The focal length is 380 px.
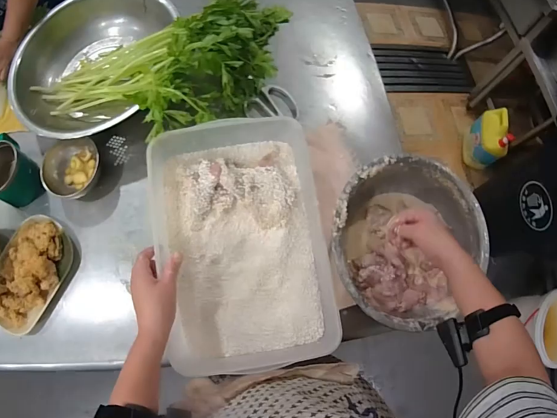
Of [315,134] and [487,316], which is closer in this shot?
[487,316]

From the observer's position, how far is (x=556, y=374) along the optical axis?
4.336 ft

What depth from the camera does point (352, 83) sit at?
0.722 metres

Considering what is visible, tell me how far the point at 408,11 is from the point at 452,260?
179.0cm

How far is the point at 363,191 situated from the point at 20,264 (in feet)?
1.986

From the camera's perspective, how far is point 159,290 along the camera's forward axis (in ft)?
1.505

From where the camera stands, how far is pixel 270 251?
1.933 ft

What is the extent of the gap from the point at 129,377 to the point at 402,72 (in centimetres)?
177.4

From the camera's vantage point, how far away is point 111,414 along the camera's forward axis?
353mm

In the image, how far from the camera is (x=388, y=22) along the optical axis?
172.5cm

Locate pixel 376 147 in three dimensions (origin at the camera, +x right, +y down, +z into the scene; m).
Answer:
(0.189, -0.119, 0.696)

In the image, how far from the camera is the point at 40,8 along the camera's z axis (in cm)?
68.7

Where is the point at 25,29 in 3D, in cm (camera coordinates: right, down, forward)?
(-57.1, -41.8, 63.4)

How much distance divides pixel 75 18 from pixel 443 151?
1.529 metres

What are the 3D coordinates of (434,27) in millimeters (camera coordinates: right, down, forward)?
(853, -998, 1747)

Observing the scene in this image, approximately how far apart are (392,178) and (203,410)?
0.482 meters

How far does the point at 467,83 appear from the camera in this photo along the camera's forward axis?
1.722 m

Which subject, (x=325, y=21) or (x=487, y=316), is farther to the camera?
(x=325, y=21)

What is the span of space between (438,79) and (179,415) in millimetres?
1851

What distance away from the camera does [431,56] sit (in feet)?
5.689
